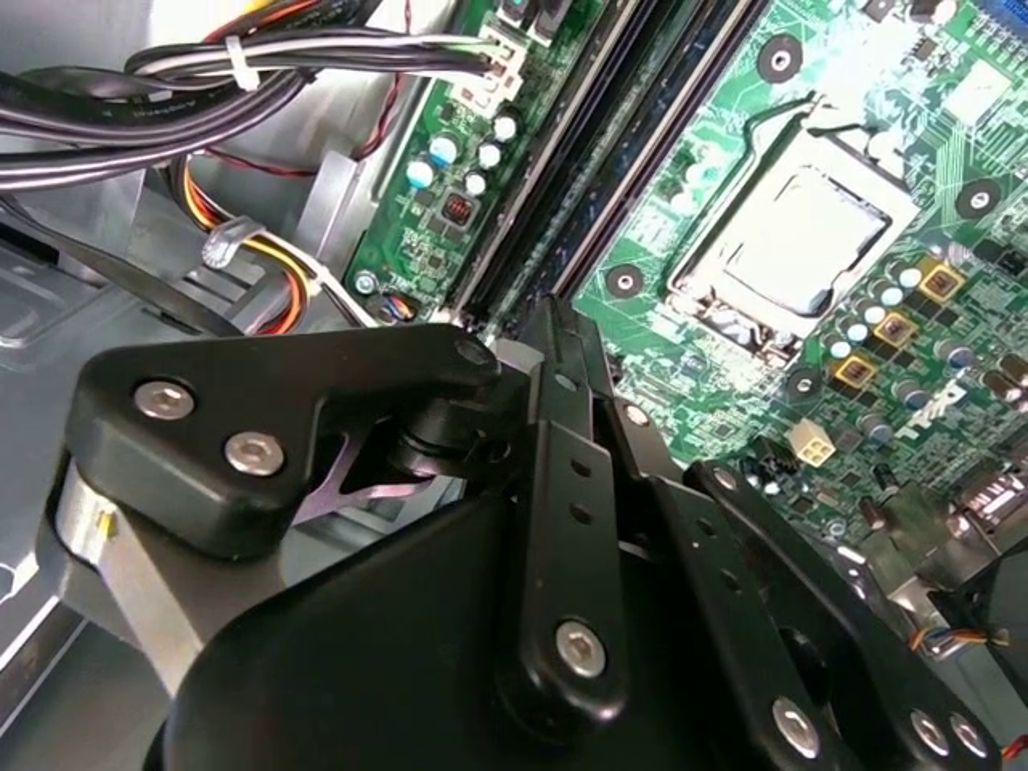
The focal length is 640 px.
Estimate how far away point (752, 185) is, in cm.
18.7
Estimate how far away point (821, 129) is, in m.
0.179
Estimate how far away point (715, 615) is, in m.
0.075
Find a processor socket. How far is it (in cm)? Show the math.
Location: (815, 208)
Endpoints: (734, 341), (860, 128)
Size in the image = √((860 − 734)² + (341 − 128)²) = 247 px
Physical size ≈ 7.2 cm
Depth = focal length × physical size / size in the image = 640 × 7.2 / 247 = 18.7 cm
